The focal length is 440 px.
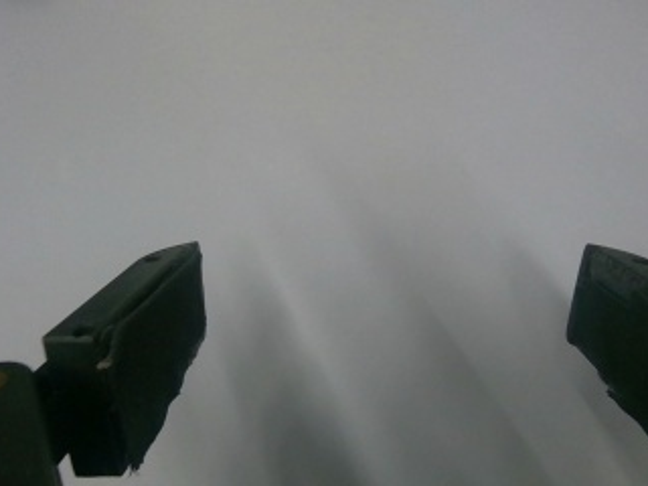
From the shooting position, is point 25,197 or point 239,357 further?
point 25,197

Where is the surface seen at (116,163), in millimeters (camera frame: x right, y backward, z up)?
(-78, -169, 30)

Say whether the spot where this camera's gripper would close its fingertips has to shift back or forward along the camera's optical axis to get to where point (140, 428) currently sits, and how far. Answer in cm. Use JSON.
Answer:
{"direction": "back", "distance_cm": 4.3}

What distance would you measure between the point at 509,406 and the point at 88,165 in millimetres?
167

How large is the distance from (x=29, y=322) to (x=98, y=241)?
3.2 cm

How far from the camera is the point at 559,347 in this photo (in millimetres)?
127

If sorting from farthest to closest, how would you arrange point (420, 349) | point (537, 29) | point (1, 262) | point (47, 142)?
point (537, 29), point (47, 142), point (1, 262), point (420, 349)

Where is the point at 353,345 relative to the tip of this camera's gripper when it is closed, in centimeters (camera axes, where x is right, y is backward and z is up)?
(-0.5, -1.9, -2.4)

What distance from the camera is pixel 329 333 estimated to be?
0.436 feet

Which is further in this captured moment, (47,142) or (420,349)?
(47,142)

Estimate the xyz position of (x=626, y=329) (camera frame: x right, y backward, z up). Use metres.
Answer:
(0.054, -0.075, -0.015)

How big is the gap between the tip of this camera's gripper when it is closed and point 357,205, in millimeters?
47

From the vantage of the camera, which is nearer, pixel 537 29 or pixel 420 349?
pixel 420 349

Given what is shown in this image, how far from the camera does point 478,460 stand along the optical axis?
0.373 feet

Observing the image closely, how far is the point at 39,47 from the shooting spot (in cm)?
20.6

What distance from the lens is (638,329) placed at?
72 mm

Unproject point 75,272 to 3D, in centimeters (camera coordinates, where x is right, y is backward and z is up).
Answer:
(-8.1, -14.7, -1.0)

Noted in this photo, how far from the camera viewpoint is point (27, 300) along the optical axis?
0.467 feet

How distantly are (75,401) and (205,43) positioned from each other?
0.181m

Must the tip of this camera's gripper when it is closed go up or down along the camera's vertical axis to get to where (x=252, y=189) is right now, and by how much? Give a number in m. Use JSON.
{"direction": "up", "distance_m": 0.026}

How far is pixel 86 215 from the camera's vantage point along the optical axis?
0.158m

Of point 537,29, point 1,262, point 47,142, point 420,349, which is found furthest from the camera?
point 537,29

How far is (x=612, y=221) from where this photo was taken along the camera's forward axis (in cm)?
14.7

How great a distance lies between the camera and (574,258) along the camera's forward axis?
0.141 m

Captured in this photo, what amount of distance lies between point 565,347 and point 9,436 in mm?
132

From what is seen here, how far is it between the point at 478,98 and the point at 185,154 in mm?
120
